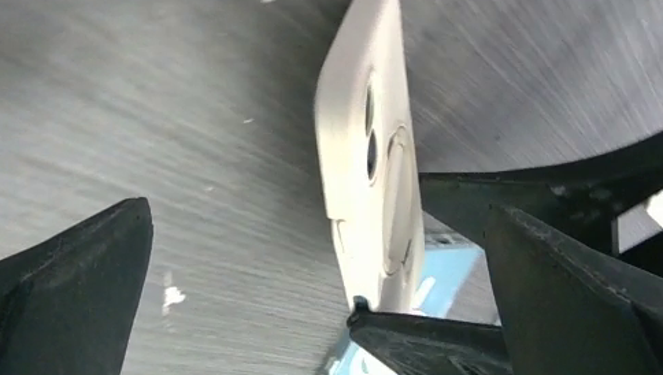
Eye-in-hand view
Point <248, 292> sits 0.271 m from the camera.
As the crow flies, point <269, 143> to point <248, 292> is 0.079 m.
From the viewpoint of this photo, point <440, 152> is 0.291 m away.
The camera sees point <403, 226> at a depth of 0.236 m.
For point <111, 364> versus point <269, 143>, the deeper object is point <269, 143>.
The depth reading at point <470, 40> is 0.256 m.
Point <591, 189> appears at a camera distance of 0.244 m.
